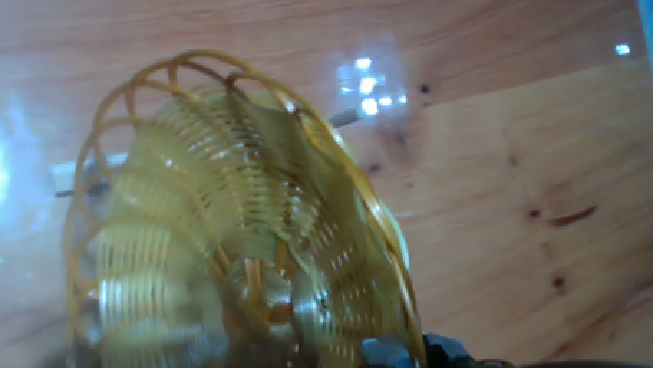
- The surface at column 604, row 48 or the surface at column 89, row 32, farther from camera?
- The surface at column 604, row 48.
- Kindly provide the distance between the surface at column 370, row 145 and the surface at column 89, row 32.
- The distance is about 24.2 cm.
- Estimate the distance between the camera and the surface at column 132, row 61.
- Roughly 48.0 cm.
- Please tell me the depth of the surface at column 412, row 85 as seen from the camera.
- Maybe 58.7 cm.
